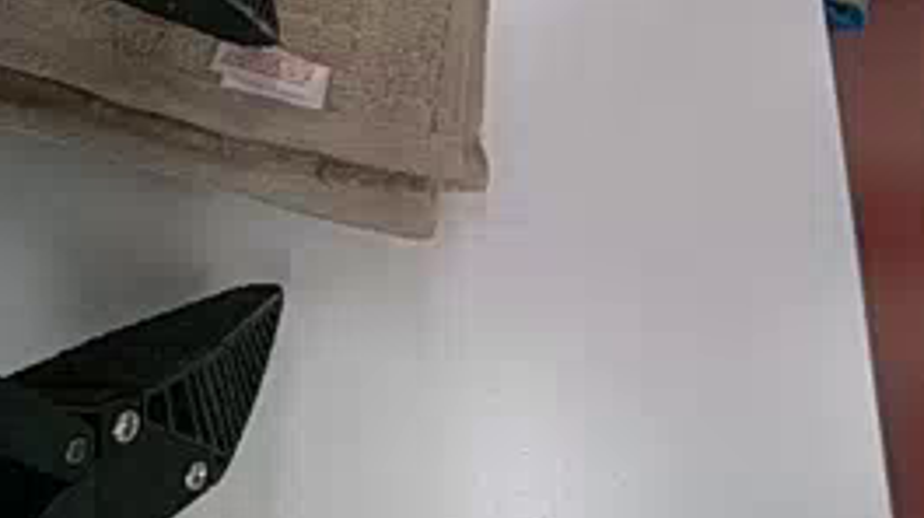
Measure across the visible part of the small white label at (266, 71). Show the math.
Actual span ≈ 3.1 cm
Edge pixels: (216, 58), (327, 87)
Apparent span = √((327 − 216)² + (87 − 58)²) = 115 px
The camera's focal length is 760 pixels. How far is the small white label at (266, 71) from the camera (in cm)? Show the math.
Distance = focal length × actual span / apparent span = 760 × 3.1 / 115 = 20.5 cm
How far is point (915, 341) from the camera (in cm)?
219.5
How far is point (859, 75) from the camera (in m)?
2.240
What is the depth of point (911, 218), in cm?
230.7
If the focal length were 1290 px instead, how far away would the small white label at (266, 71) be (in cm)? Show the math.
Distance = focal length × actual span / apparent span = 1290 × 3.1 / 115 = 34.8 cm
